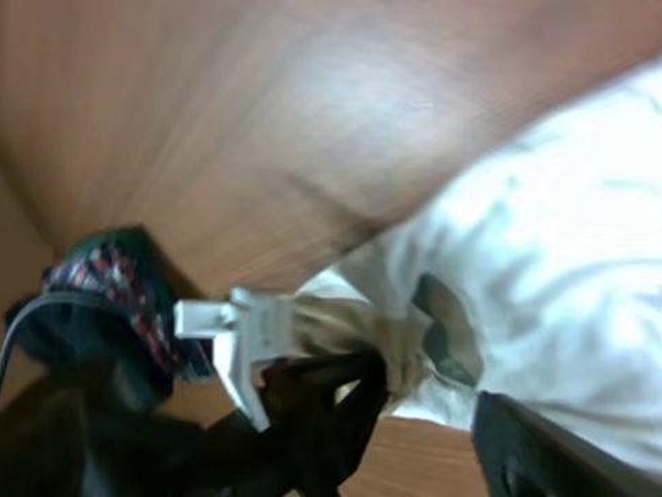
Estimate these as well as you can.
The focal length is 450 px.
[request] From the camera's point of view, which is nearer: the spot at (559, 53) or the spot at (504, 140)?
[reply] spot at (559, 53)
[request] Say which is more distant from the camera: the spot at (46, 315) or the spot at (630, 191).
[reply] spot at (46, 315)
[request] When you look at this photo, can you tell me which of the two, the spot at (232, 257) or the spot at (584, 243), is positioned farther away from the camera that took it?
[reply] spot at (232, 257)
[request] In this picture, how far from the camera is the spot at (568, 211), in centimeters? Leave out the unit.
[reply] 20.4
